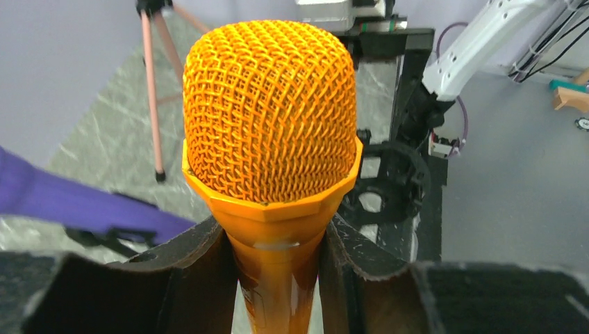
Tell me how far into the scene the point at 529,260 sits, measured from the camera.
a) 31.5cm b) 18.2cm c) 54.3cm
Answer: c
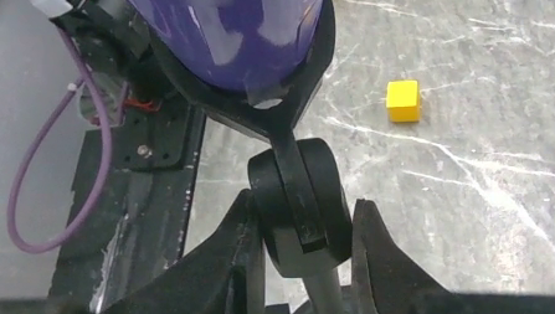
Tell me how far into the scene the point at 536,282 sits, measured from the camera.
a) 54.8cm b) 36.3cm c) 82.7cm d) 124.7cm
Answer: b
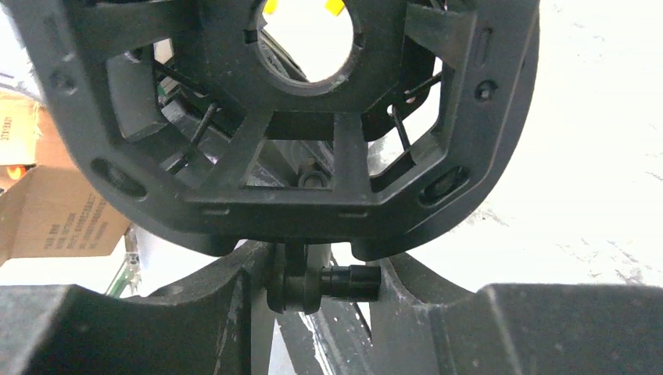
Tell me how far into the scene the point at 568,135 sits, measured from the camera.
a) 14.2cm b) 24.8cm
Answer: b
